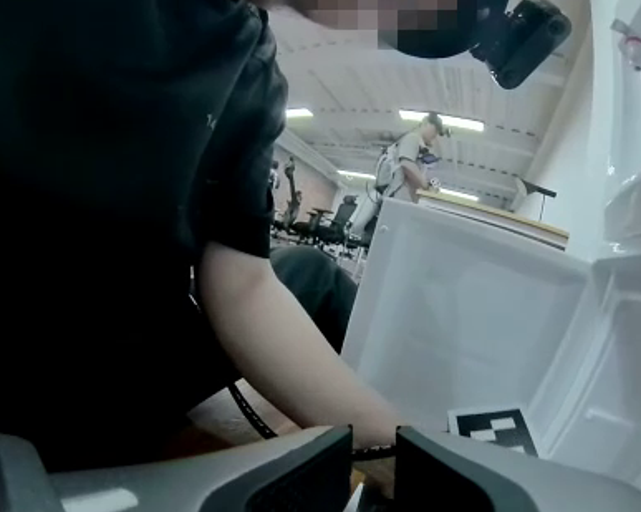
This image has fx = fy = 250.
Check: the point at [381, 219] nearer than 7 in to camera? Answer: No
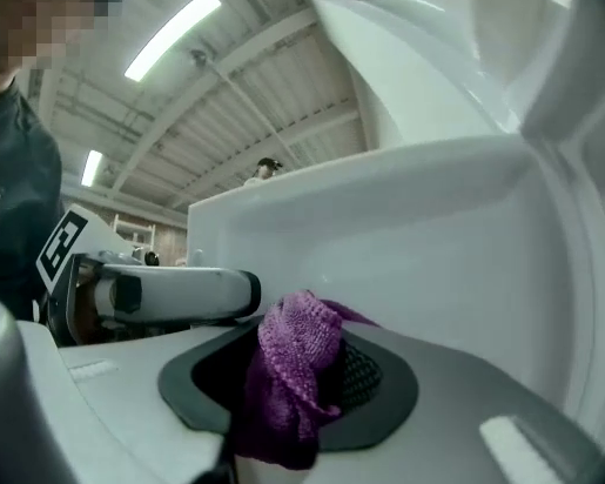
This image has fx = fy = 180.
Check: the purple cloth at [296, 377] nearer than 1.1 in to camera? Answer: No
